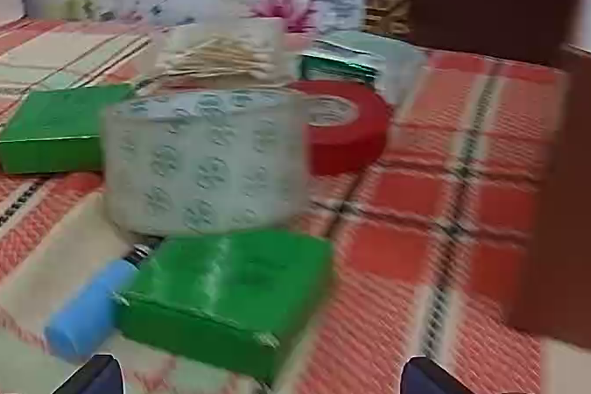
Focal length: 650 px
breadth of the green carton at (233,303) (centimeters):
6.0
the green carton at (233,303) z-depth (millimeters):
207
